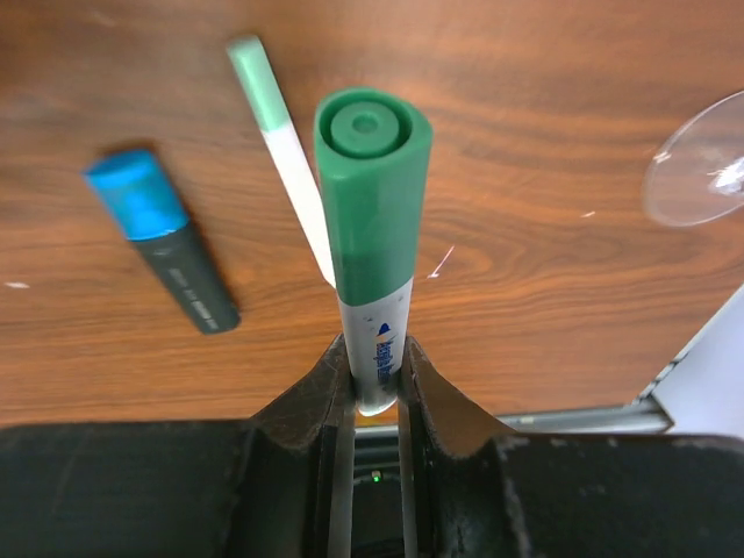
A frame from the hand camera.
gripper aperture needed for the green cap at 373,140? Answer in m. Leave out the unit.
0.015

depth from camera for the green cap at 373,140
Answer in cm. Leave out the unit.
6.2

